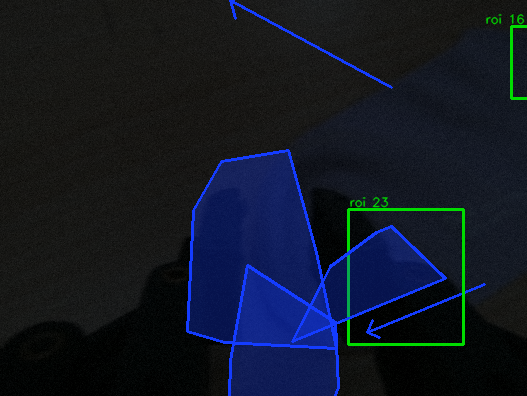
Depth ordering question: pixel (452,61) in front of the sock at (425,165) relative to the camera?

No

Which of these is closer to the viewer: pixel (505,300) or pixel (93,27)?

pixel (505,300)

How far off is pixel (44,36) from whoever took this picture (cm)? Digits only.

15.5

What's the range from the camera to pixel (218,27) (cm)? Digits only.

16.5

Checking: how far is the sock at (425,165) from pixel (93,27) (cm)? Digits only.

15.4

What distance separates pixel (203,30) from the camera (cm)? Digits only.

16.3

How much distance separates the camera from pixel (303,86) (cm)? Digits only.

15.4

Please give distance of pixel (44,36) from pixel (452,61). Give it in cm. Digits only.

17.9

